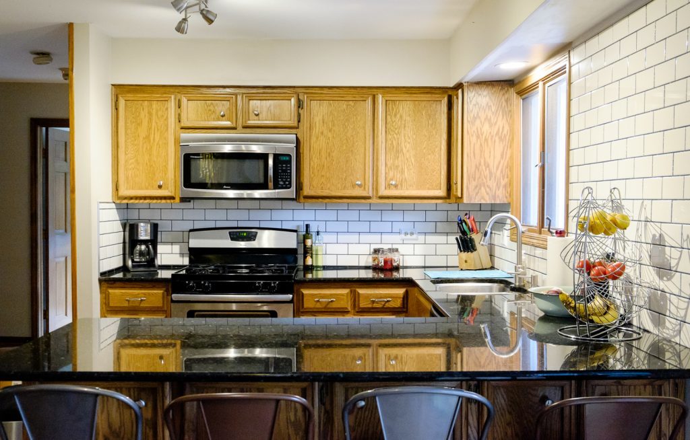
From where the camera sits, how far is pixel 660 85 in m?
1.99

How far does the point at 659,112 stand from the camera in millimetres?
1995

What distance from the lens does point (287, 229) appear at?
412cm

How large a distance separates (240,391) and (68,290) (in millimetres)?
4625

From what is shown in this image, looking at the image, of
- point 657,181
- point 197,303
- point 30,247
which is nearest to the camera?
point 657,181

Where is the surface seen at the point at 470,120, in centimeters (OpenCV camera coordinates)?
(80, -63, 369)

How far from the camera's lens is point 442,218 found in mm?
4211

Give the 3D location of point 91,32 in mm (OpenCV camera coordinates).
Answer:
(-1541, -1140, 3518)

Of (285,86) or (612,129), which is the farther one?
(285,86)

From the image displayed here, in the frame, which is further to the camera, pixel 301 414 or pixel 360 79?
pixel 360 79

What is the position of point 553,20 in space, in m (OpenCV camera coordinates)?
(0.85, -0.82, 2.37)

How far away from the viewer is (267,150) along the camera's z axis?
373 centimetres

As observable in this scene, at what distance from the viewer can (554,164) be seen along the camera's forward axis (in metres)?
3.09

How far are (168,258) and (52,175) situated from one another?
1.96 meters

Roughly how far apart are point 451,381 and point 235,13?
2.50 metres

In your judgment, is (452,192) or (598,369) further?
(452,192)

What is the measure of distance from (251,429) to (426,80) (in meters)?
2.92

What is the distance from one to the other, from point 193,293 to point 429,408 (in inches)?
98.5

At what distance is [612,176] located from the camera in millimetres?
2322

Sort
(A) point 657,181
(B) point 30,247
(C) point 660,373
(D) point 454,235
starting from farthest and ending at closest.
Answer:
1. (B) point 30,247
2. (D) point 454,235
3. (A) point 657,181
4. (C) point 660,373

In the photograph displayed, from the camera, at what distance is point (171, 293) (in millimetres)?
3643

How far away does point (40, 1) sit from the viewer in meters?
3.11

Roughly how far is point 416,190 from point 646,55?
6.29 feet
